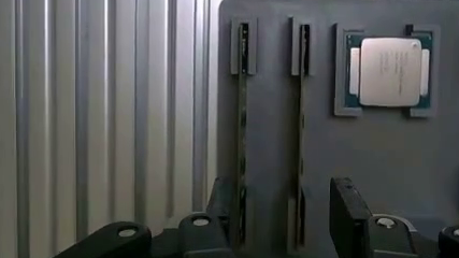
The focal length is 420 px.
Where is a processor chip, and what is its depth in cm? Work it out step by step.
Location: (391, 62)
Opposite edges: (359, 72), (427, 72)
Apparent span = 427 - 359 = 68 px
True span ≈ 4.2 cm
Distance = focal length × true span / apparent span = 420 × 4.2 / 68 = 25.9 cm
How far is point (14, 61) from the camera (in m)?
0.280
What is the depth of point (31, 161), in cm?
28.2
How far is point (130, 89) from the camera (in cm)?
28.2
